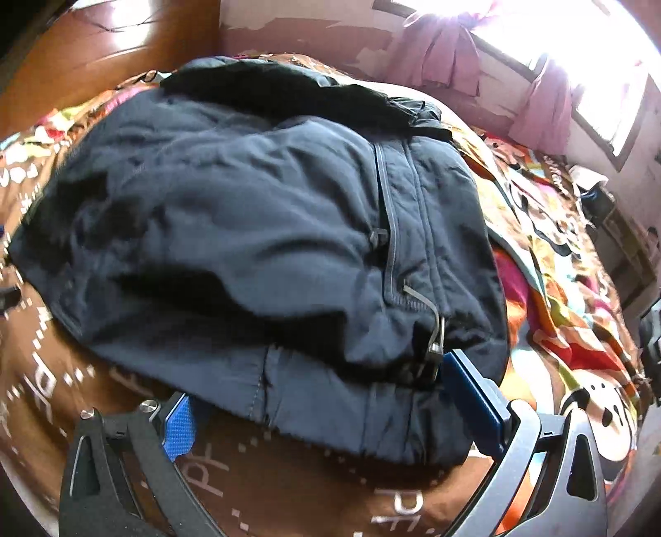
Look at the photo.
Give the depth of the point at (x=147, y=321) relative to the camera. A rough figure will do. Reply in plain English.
The camera sees the point at (x=147, y=321) at a depth of 10 cm.
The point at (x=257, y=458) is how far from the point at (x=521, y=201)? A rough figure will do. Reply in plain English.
Taking depth into account, the point at (x=521, y=201) and the point at (x=257, y=458) are 61 cm apart.
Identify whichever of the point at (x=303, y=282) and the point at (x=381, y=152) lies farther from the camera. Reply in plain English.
Between the point at (x=303, y=282) and the point at (x=381, y=152), the one lying at greater depth is the point at (x=381, y=152).
